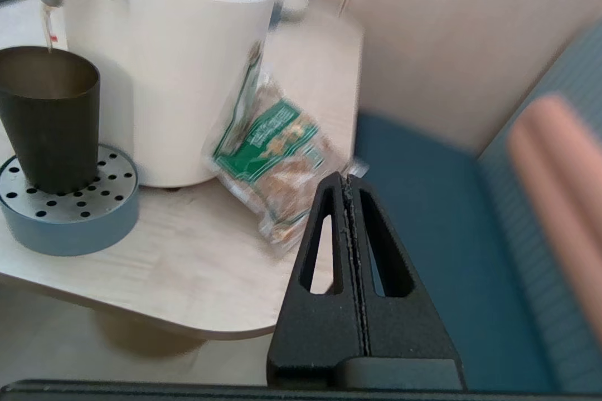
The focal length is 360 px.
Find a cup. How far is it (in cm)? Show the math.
Location: (42, 84)
Edges: (7, 133), (99, 94)
Apparent size = √((99 - 7)² + (133 - 94)²) = 100 px
Actual size ≈ 7.9 cm
Distance = focal length × actual size / apparent size = 360 × 7.9 / 100 = 28.4 cm
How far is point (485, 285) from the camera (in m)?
0.884
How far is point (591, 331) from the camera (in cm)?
73.2
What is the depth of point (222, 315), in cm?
34.2
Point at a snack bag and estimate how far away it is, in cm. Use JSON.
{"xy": [272, 159], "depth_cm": 42.7}
